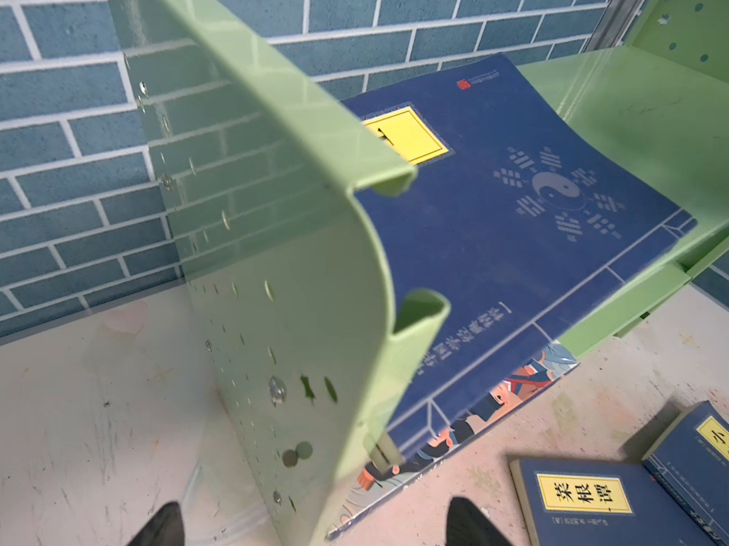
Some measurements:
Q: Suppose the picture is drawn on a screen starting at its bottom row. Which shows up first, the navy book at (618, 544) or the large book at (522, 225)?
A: the navy book
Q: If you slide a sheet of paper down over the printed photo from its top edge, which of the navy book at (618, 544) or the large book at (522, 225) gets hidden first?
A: the large book
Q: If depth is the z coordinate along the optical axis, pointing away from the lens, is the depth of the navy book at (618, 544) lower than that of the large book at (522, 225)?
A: no
